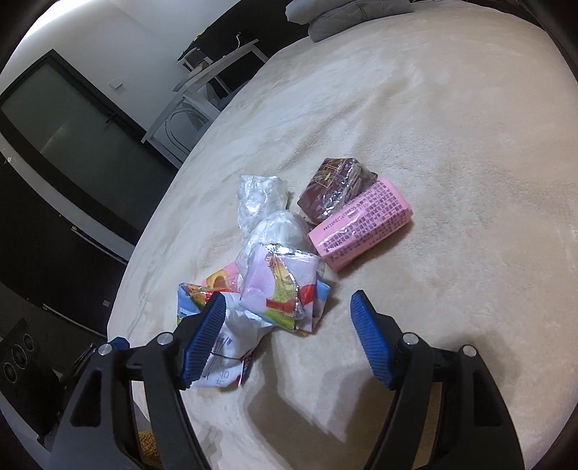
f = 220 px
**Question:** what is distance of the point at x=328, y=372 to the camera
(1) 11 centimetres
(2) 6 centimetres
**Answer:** (1)

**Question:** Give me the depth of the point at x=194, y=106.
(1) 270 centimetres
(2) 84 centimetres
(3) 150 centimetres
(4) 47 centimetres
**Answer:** (2)

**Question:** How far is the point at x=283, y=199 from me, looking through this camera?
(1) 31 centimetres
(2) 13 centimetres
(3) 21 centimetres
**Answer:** (3)

